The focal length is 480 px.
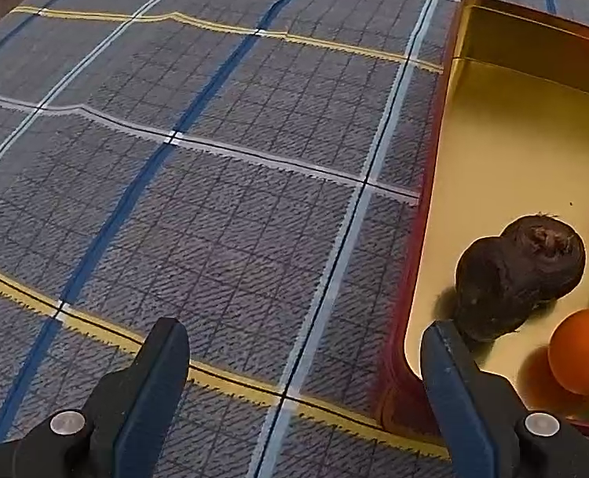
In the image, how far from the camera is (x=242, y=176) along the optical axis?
0.23m

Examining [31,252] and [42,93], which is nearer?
[31,252]

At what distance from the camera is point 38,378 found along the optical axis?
17.0cm

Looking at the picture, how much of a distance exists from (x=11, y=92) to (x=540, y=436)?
33.8 centimetres

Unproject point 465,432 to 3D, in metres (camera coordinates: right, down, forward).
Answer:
(0.032, 0.037, 0.081)

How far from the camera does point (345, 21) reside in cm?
31.0

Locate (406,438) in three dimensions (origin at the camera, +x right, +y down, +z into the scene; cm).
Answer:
(3.9, 7.2, 15.9)

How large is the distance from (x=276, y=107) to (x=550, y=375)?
0.632ft

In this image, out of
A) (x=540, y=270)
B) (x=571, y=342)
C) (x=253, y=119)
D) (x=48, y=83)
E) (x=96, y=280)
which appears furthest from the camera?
(x=48, y=83)

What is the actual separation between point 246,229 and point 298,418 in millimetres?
86

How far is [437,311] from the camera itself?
18.5 cm

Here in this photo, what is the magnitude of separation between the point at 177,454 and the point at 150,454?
0.09 meters

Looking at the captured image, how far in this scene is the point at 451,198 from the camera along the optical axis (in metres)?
0.22

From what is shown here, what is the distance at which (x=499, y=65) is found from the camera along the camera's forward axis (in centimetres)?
27.3

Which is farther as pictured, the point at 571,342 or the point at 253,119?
the point at 253,119

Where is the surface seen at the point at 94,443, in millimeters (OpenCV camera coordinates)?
(-33, 35, 71)

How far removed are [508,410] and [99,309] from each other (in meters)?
0.16

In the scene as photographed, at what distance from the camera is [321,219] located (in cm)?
21.5

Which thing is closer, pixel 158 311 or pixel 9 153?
pixel 158 311

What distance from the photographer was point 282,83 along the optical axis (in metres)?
0.27

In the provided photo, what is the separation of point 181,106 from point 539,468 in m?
0.25

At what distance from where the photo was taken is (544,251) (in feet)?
0.57

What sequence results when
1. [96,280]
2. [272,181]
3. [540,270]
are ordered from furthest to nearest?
[272,181] → [96,280] → [540,270]
